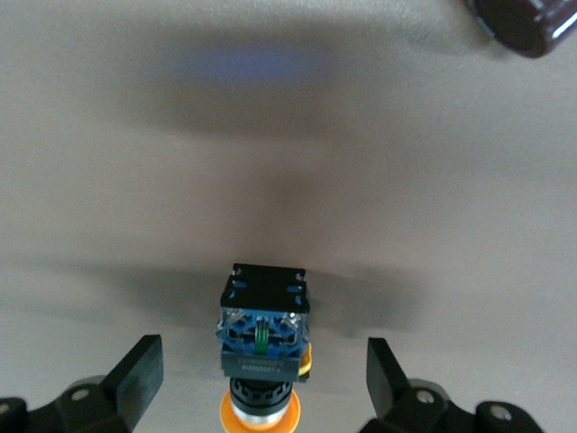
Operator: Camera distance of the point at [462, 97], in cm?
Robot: ~12.0 centimeters.
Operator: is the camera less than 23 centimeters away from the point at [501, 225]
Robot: Yes.
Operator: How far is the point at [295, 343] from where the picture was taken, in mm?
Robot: ~139 millimeters.
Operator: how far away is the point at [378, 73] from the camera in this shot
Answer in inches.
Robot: ~4.6 inches.
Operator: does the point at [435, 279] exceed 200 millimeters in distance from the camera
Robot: No.
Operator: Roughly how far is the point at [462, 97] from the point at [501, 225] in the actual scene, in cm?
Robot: ~5.7 centimeters.
